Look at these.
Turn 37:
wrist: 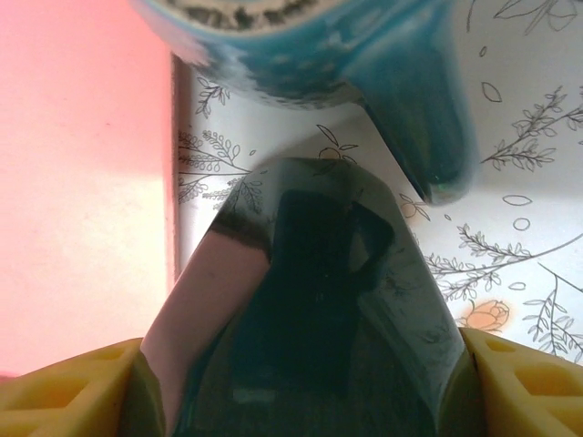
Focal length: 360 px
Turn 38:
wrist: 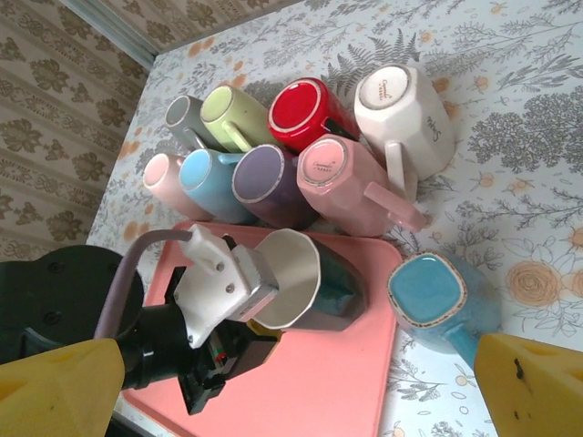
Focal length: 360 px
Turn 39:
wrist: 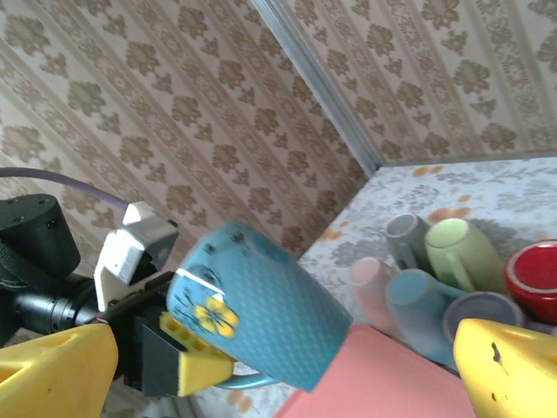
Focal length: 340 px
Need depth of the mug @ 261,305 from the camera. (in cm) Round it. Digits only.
20
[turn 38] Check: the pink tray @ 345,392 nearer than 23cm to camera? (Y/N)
N
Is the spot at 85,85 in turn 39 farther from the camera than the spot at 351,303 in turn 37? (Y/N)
Y
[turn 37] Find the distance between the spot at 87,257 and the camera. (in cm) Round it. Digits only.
17
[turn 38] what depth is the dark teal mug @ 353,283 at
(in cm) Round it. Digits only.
33
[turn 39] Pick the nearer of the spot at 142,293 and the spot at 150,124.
spot at 142,293
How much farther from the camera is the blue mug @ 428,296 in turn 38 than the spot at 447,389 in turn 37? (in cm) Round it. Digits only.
18
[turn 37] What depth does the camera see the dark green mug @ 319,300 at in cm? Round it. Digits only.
7
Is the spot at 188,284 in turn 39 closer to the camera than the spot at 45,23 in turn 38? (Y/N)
Y
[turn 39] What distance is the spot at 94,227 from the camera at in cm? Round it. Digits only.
69
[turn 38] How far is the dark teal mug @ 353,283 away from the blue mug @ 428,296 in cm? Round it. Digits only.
9
